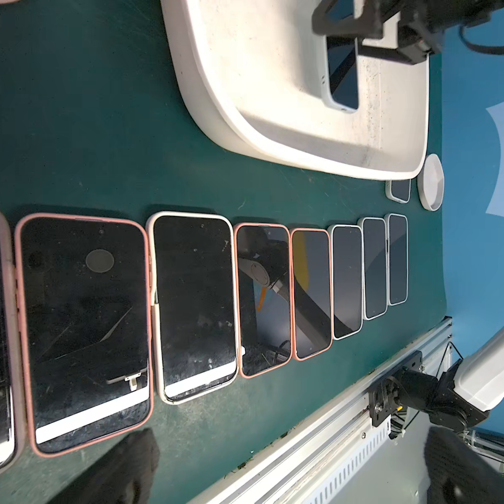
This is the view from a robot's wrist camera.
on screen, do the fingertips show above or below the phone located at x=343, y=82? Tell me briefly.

In the camera image, the fingertips are below the phone located at x=343, y=82.

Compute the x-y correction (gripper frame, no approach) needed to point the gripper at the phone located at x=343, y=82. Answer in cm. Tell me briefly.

Move 5.6 cm to the right and 11.8 cm up.

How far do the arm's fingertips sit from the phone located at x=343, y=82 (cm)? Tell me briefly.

About 32.3 cm from the phone located at x=343, y=82.

